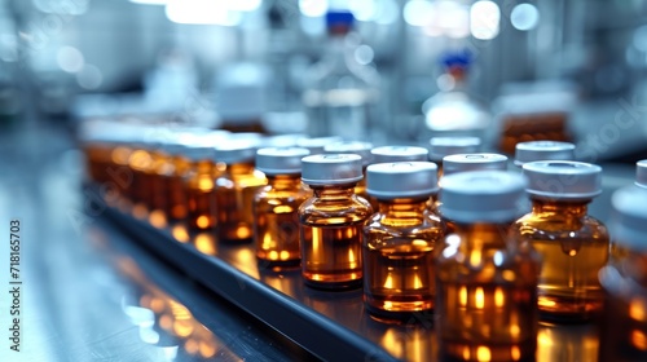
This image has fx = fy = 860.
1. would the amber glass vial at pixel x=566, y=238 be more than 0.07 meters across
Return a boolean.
False
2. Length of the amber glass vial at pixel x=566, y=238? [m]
It comes to about 0.058 meters.
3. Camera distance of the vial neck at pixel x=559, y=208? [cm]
Roughly 31.1 centimeters from the viewpoint.
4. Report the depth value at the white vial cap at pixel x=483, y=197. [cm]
Depth: 27.0 centimeters.
